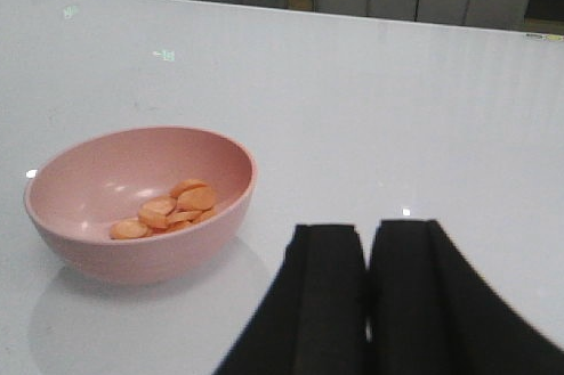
Would a 6.6 in slot accommodate the pink bowl seen at (72, 244) widthwise? (Y/N)
Answer: Y
What depth does the camera see the ham seen at (167, 210) at? (in inches)
Answer: 15.2 in
How far is the pink bowl seen at (72, 244) to the ham seen at (167, 210)? (in inches)
Answer: 3.6 in
